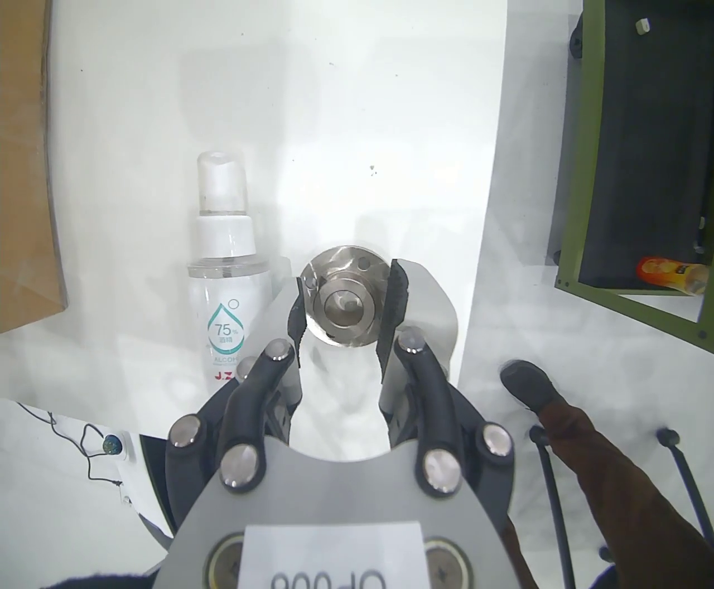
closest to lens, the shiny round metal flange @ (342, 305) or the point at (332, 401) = The shiny round metal flange @ (342, 305).
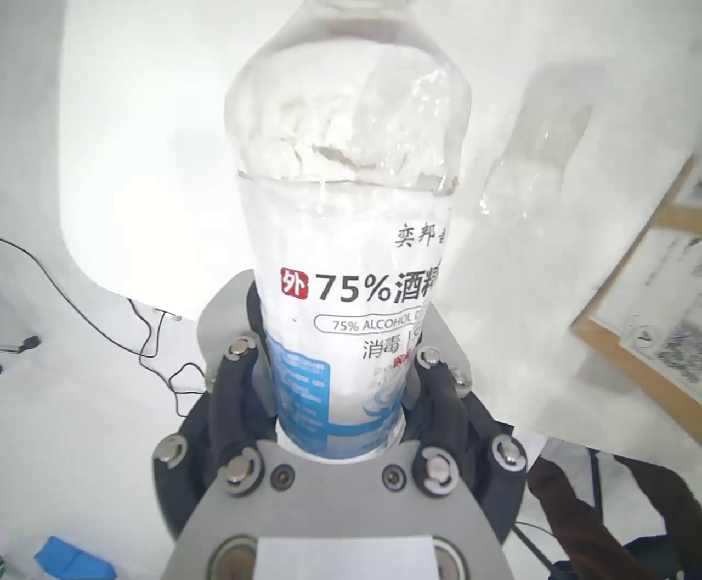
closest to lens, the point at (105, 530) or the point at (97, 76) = The point at (97, 76).
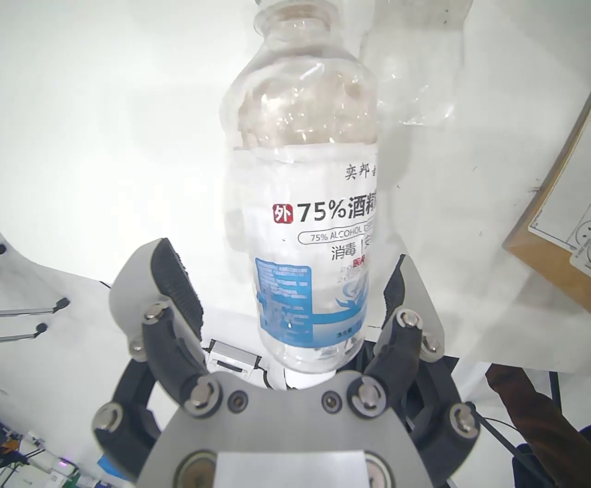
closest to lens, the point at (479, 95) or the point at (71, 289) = The point at (479, 95).
